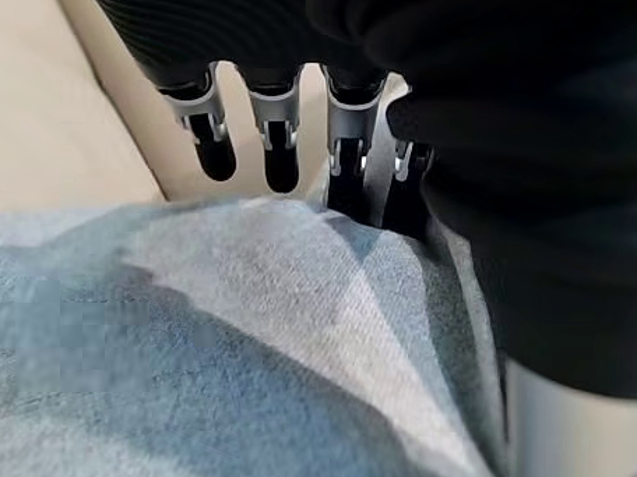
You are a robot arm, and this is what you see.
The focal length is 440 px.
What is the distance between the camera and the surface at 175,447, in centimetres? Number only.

8.4

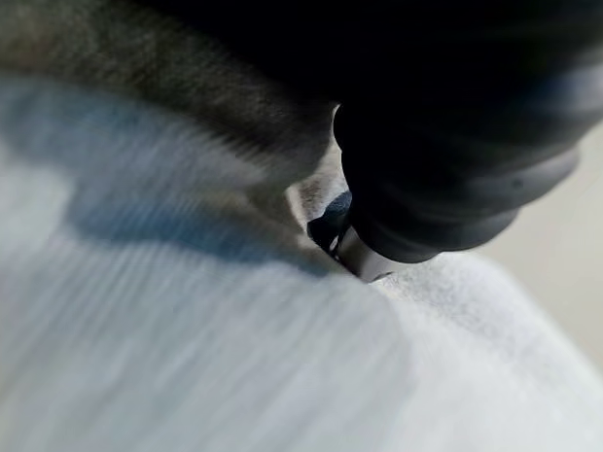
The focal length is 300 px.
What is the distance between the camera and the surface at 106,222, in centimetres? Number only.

10.3

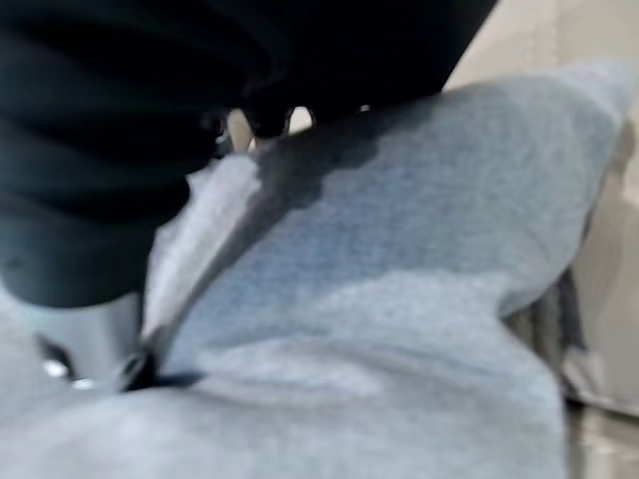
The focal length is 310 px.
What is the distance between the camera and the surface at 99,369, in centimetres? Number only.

7.9

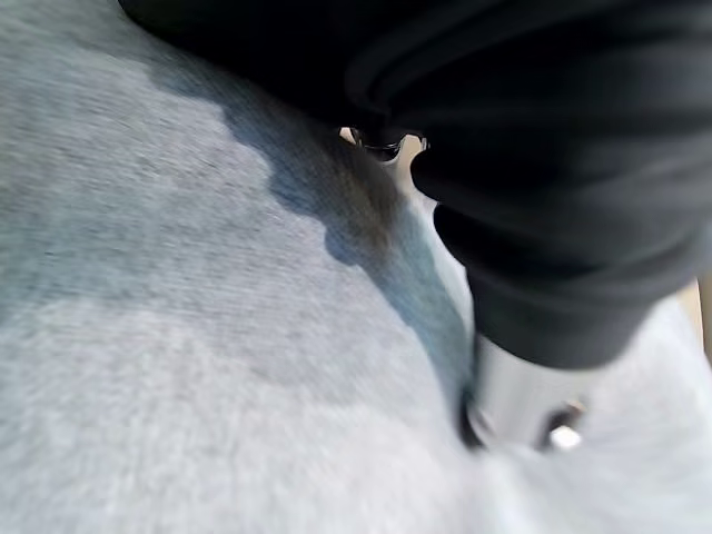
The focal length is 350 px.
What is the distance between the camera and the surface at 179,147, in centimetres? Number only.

8.3

